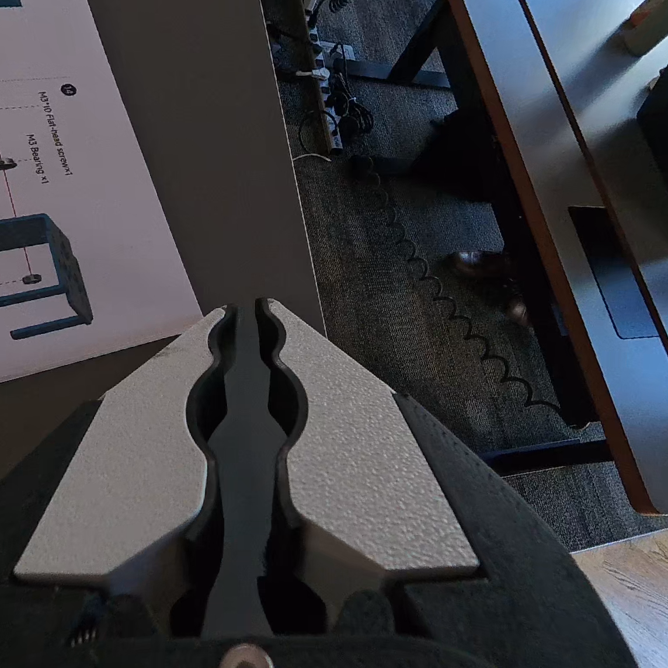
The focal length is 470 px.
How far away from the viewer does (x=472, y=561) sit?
0.069 metres

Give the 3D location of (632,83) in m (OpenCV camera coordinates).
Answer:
(0.634, -0.551, 1.191)

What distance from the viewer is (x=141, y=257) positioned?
0.148 meters

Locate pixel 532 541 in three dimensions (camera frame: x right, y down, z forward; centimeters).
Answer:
(2.7, 3.0, 7.3)

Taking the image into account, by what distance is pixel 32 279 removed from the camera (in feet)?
0.429

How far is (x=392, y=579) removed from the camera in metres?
0.065

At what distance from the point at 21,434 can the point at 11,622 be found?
80mm

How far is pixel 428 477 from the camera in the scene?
3.19 inches

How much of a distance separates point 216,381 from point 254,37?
0.574 ft

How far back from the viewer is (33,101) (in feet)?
0.491

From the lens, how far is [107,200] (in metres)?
0.150

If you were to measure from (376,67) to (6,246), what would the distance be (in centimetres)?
198.8

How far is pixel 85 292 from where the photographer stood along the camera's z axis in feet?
0.448

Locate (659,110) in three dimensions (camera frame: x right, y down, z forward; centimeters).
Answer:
(61.4, -43.5, 106.3)

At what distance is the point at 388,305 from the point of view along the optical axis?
1518 millimetres
